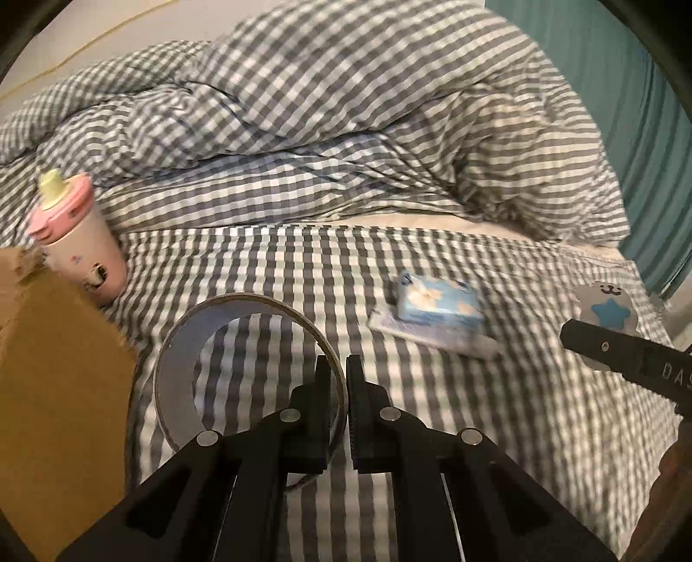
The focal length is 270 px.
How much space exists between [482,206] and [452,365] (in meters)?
0.26

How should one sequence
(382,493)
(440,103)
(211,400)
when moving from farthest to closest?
(440,103), (211,400), (382,493)

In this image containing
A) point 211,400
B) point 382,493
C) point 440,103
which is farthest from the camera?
point 440,103

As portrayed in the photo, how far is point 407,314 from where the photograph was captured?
0.697 ft

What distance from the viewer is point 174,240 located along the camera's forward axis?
10.87 inches

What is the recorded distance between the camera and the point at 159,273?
0.828ft

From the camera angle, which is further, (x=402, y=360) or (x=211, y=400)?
(x=402, y=360)

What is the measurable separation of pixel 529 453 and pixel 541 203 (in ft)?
0.95

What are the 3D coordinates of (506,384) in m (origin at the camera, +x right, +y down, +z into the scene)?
(0.150, 0.079, 0.191)

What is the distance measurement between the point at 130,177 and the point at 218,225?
0.479 ft

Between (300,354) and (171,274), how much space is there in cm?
17.4

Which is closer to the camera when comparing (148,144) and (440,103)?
(148,144)

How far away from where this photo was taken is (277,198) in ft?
0.94

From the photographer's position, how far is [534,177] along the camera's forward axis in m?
0.23

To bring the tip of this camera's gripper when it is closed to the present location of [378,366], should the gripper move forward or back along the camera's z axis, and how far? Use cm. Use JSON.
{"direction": "forward", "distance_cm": 7.0}

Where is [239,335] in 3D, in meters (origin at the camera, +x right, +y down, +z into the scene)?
(-0.080, 0.034, 0.210)

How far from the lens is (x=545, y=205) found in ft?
0.83

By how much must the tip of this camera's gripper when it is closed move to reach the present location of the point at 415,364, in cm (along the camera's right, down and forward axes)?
(6.4, 2.1, 7.3)

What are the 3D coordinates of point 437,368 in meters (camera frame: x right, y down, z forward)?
(0.083, 0.060, 0.202)

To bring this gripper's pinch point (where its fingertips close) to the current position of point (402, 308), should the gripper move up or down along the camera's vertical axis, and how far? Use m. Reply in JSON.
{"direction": "up", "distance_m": 0.024}

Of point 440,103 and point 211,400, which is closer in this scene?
point 211,400

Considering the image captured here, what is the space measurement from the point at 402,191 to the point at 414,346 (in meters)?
0.21

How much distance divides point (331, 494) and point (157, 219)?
0.33 meters

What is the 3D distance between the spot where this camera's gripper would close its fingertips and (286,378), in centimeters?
7.5

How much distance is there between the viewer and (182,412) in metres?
0.12

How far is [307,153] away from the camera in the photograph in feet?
0.91

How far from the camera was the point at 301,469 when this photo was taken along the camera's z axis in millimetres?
66
